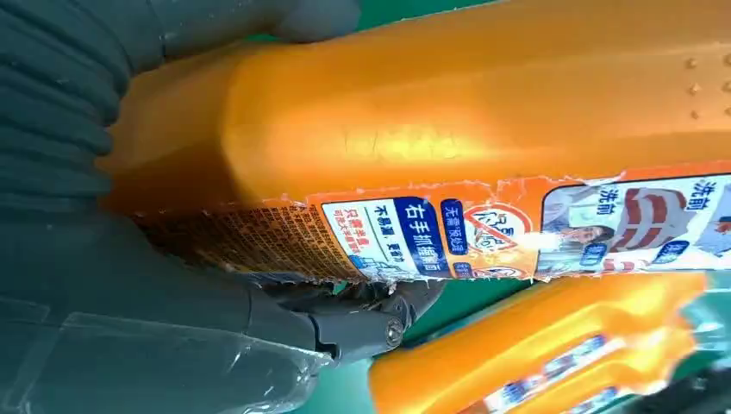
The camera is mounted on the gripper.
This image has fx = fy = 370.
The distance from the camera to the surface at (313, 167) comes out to 8.7 cm.
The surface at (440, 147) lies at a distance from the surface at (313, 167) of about 3.0 cm.
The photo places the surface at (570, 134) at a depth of 7.2 cm.
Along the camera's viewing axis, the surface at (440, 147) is 7.9 cm out.
